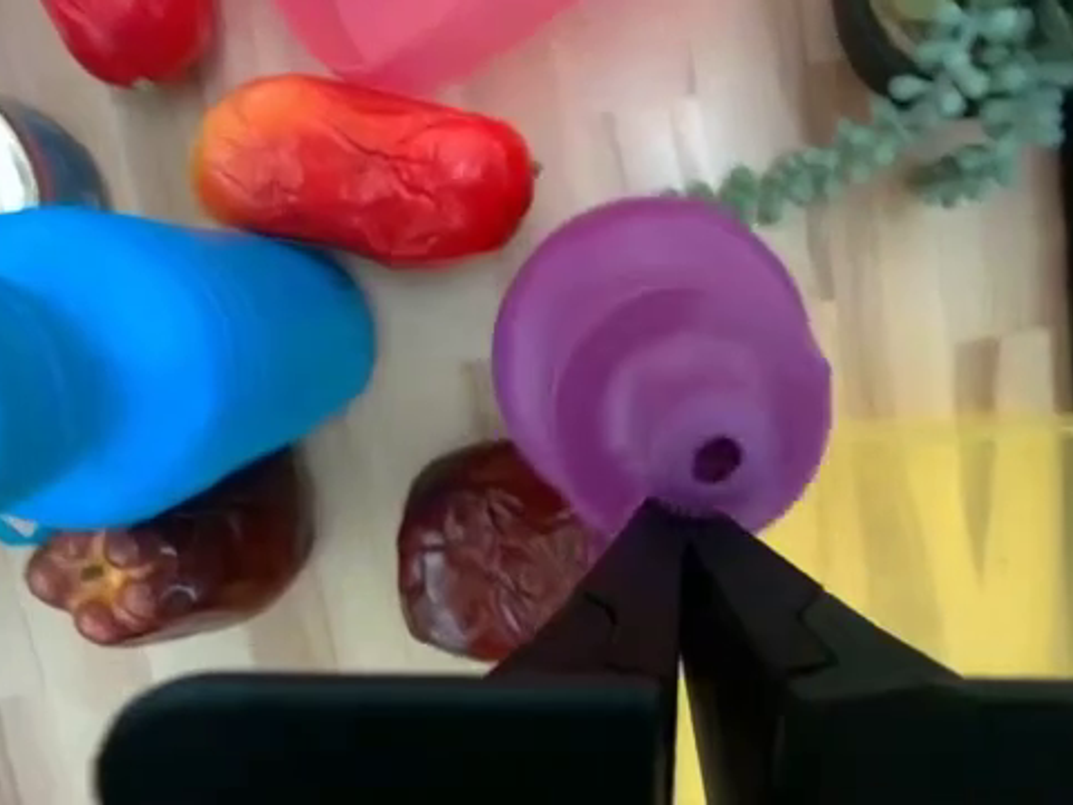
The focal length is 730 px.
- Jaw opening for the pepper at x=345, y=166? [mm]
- Roughly 51 millimetres
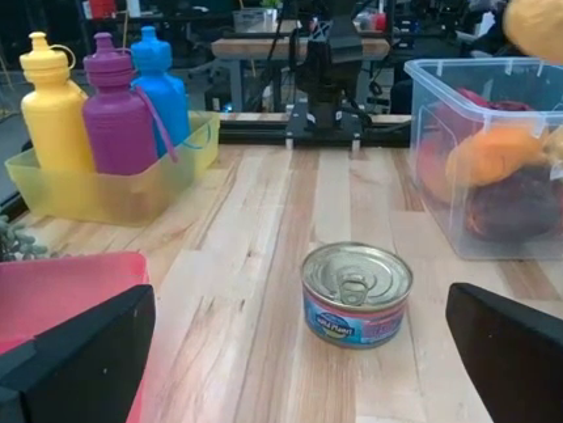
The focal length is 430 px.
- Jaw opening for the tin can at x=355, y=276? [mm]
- Roughly 78 millimetres
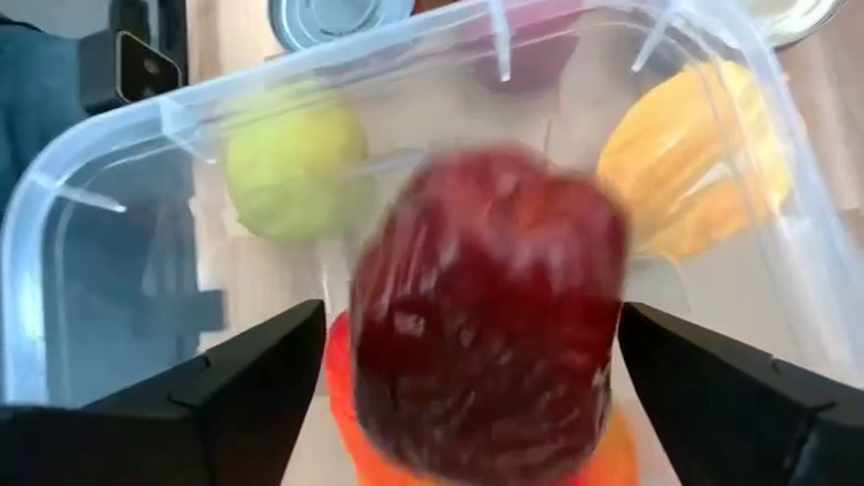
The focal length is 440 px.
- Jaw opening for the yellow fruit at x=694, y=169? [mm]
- Roughly 71 millimetres
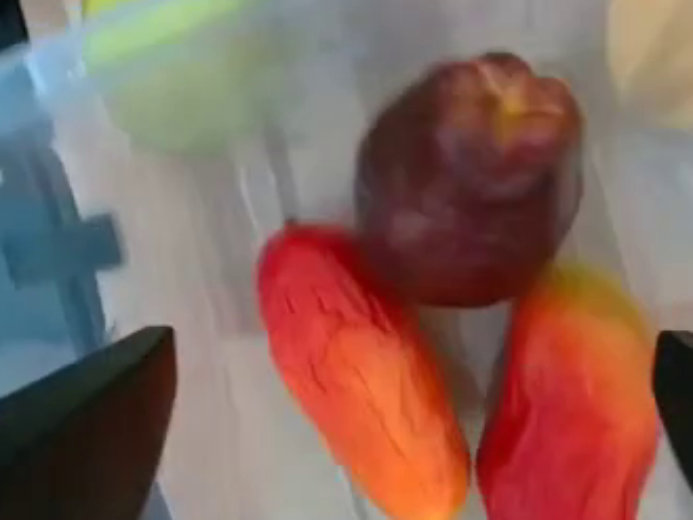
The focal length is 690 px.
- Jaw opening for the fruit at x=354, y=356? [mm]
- Roughly 50 millimetres
